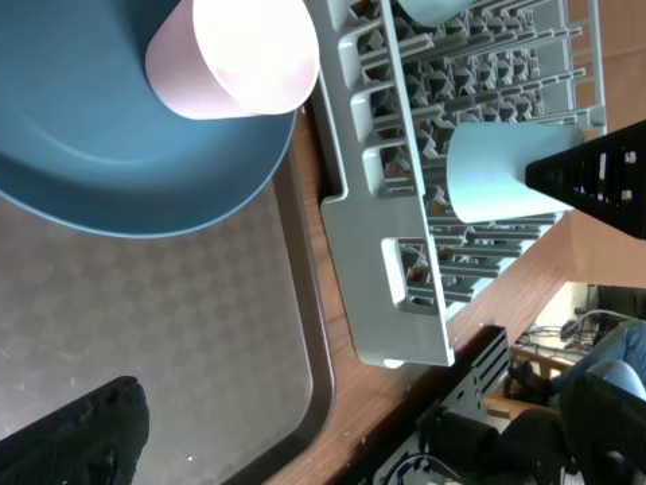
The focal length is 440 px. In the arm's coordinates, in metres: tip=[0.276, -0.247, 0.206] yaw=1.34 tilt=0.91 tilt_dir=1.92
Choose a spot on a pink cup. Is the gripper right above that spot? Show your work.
Pink cup: pixel (232, 51)
Going straight down, the gripper lands at: (68, 299)
Offset right in the image: about 0.047 m
Offset up in the image: about 0.125 m
Image right, in the arm's axes = (cos(yaw), sin(yaw)) = (cos(1.34), sin(1.34)) = (0.229, 0.973)
Image up, in the arm's axes = (-sin(yaw), cos(yaw)) = (-0.973, 0.229)
Move = offset right * image right + offset up * image up = 0.047 * (0.229, 0.973) + 0.125 * (-0.973, 0.229) = (-0.111, 0.074) m
New position = tip + move = (0.276, -0.247) + (-0.111, 0.074) = (0.165, -0.173) m
Distance to move = sqrt((-0.111)^2 + 0.074^2) = 0.133 m
Lined up (within 0.02 m)? 0.133 >= 0.02, so no
